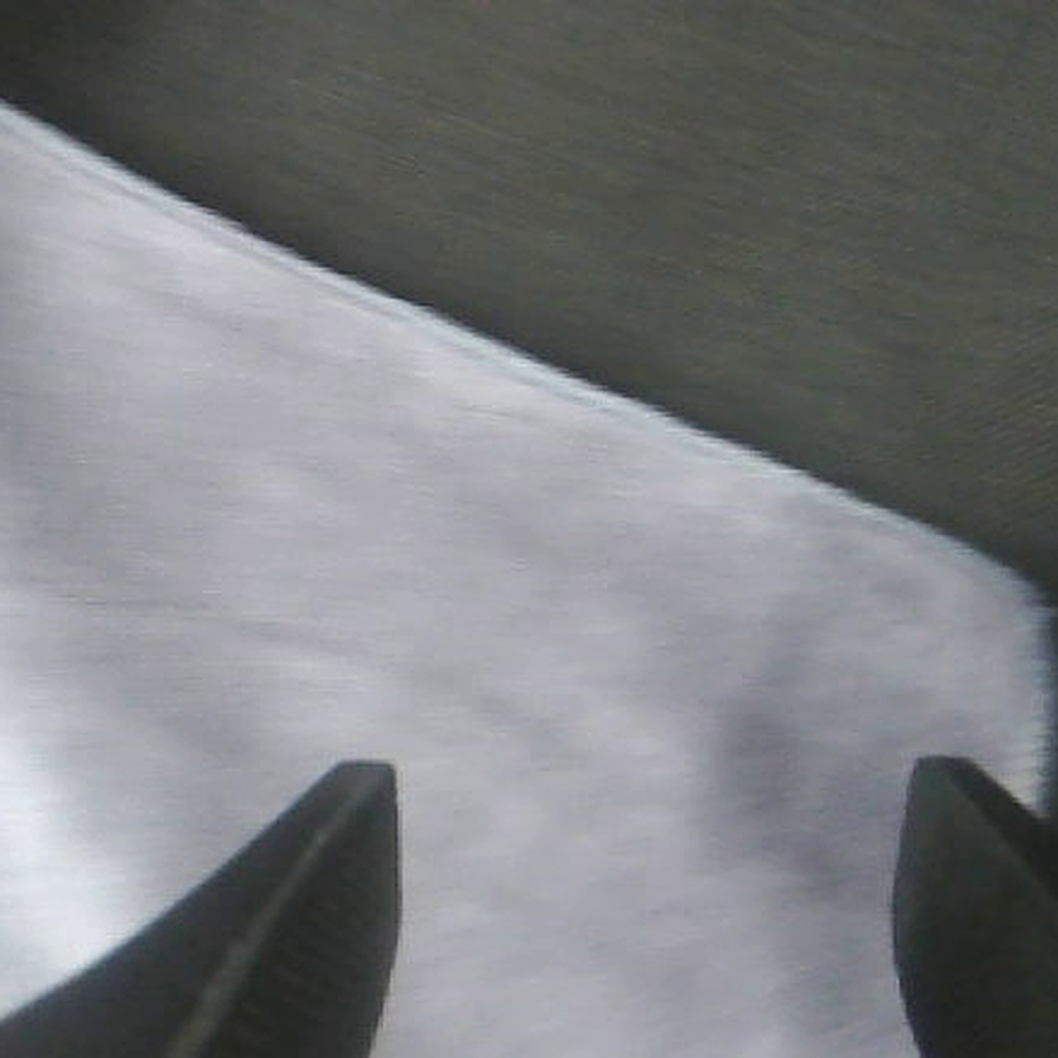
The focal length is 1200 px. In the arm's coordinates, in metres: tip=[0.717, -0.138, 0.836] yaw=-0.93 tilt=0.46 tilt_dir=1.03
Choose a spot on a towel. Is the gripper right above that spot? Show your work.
Towel: at (480, 700)
Where the gripper would land: (728, 753)
Error right in the image ≈ -0.044 m
Error up in the image ≈ 0.008 m
Image right, in the arm's axes = (cos(yaw), sin(yaw)) = (cos(-0.93), sin(-0.93)) = (0.598, -0.802)
Image up, in the arm's axes = (-sin(yaw), cos(yaw)) = (0.802, 0.598)
Move = error right × image right + error up × image up = -0.044 × (0.598, -0.802) + 0.008 × (0.802, 0.598) = (-0.020, 0.040) m
New position = tip + move = (0.717, -0.138) + (-0.020, 0.040) = (0.697, -0.098) m
Distance to move = √((-0.020)² + 0.040²) = 0.045 m
Lined up (within 0.02 m)? 0.045 ≥ 0.02, so no
